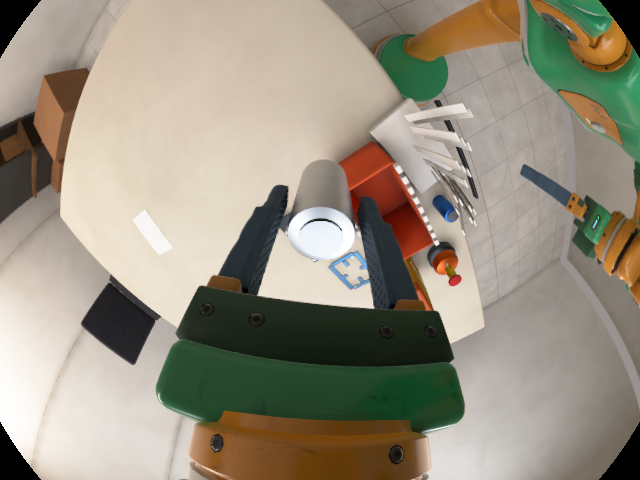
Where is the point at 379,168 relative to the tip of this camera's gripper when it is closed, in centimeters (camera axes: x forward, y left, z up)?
(17.3, -9.4, 8.6)

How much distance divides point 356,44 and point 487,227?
67.44 inches

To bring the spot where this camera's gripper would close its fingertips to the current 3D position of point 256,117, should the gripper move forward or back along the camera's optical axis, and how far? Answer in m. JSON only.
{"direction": "forward", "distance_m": 0.288}

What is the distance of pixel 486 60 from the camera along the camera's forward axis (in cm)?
74.7

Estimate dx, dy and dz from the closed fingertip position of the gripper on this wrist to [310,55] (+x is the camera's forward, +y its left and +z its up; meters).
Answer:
(0.201, 0.023, 0.373)

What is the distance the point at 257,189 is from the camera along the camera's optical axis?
0.565 meters

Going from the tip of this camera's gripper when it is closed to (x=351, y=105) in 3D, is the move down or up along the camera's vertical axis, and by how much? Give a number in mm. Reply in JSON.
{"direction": "up", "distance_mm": 274}

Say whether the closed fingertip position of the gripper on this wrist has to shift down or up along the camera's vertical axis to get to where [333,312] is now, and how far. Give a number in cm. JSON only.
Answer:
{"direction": "down", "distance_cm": 5.1}

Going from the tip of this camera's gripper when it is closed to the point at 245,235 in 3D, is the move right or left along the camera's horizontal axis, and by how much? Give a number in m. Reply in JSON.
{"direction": "left", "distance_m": 0.039}

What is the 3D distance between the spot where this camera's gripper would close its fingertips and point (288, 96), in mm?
399

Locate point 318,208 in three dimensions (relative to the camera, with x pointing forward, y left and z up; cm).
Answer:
(12.6, 0.1, 1.8)

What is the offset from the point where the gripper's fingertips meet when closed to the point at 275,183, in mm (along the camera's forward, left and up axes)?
(389, 118, 116)

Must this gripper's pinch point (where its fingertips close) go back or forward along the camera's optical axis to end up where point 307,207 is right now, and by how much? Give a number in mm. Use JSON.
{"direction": "back", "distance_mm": 38}

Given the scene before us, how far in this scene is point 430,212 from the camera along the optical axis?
585mm

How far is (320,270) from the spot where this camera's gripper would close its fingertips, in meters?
0.576

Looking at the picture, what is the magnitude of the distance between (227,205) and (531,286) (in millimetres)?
3058

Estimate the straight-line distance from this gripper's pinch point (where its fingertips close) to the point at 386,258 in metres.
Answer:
0.079

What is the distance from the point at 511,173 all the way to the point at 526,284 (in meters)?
1.601

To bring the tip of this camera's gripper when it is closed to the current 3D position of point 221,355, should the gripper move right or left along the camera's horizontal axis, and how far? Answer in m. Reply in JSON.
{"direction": "left", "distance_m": 0.027}

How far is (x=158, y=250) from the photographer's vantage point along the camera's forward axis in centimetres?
70.6
